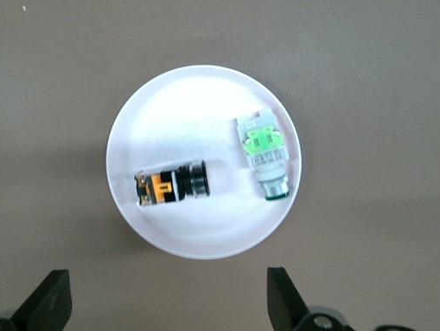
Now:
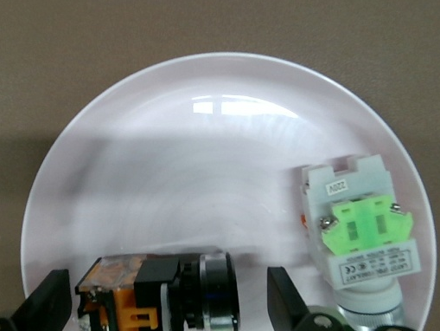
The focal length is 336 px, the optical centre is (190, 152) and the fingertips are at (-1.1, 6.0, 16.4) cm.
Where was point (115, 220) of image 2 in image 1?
[148, 152]
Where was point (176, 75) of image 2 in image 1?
[172, 78]
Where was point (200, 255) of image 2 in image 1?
[190, 163]
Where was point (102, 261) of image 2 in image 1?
[144, 169]
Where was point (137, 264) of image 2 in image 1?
[161, 168]
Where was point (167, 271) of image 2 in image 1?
[174, 167]
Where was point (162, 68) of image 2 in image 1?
[165, 75]
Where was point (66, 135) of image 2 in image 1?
[122, 113]
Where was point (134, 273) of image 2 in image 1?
[159, 170]
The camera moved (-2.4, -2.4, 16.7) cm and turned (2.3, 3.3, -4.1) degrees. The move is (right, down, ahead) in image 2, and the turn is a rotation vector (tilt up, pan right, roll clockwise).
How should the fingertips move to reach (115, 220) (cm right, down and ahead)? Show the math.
Same point in image 1: (148, 152)
Lens distortion: small
Corrected for the turn = (148, 152) rotated by (-2.3, -3.3, 4.1) degrees = (128, 162)
Parallax in y = 162 - 220 = -58 px
Pixels from centre = 162 - 152 = 10 px
Depth = (focal length * move down - pixels from centre * move ahead) / parallax = (336 * (-2.4) - 10 * 16.7) / (-58) = (-806.4 - 167) / (-58) = -973.4 / (-58) = 16.8 cm
Right of the camera = (x - centre x) * depth / focal length = (115 - 190) * 16.8 / 336 = -3.8 cm
Down from the camera = (y - centre y) * depth / focal length = (220 - 152) * 16.8 / 336 = 3.4 cm
From the fingertips = (right, down, depth) - fingertips = (-3.8, 3.4, 16.8) - (-1.1, 6.0, 16.4) = (-2.7, -2.6, 0.4) cm
Between the fingers? no
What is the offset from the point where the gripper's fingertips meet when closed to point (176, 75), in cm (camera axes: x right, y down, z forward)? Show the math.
Same point in image 1: (172, 78)
Lens distortion: small
Corrected for the turn = (172, 78) rotated by (-2.3, -3.3, 4.1) degrees = (158, 90)
Parallax in x = 158 - 176 = -18 px
Pixels from centre = 158 - 190 = -32 px
Depth = (focal length * move right - pixels from centre * move ahead) / parallax = (336 * (-2.4) - (-32) * 16.7) / (-18) = (-806.4 - (-534.4)) / (-18) = -272 / (-18) = 15.1 cm
Right of the camera = (x - centre x) * depth / focal length = (176 - 190) * 15.1 / 336 = -0.6 cm
Down from the camera = (y - centre y) * depth / focal length = (75 - 152) * 15.1 / 336 = -3.5 cm
From the fingertips = (right, down, depth) - fingertips = (-0.6, -3.5, 15.1) - (-1.1, 6.0, 16.4) = (0.5, -9.5, -1.3) cm
Between the fingers? no
